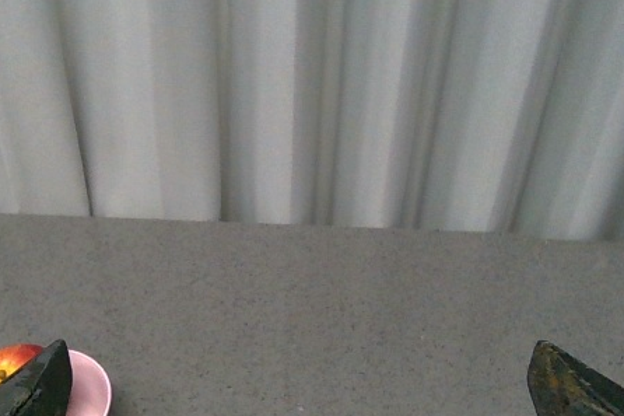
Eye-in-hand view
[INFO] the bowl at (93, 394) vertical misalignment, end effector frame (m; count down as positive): 0.259
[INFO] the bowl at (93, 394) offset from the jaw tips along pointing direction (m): 0.235
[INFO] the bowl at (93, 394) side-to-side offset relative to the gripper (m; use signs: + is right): -0.127
